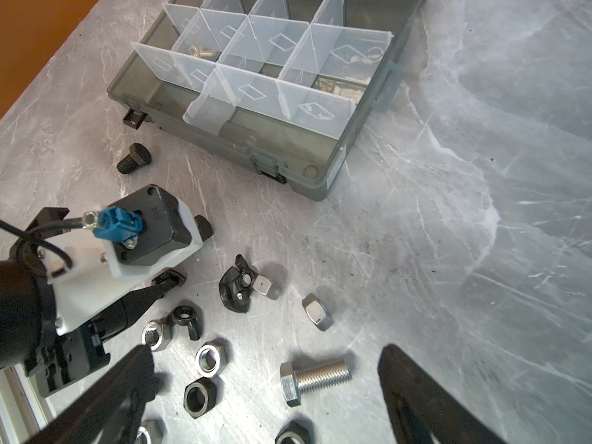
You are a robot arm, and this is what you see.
If this photo were mirrored left-to-right, would the silver bolt at [320, 376] appear on the right or left of the black hex nut at [199, 392]? -> Left.
Mirror the photo across its vertical centre line. From the black hex nut at [199, 392], which way is the silver bolt at [320, 376] now, right or left? -> Left.
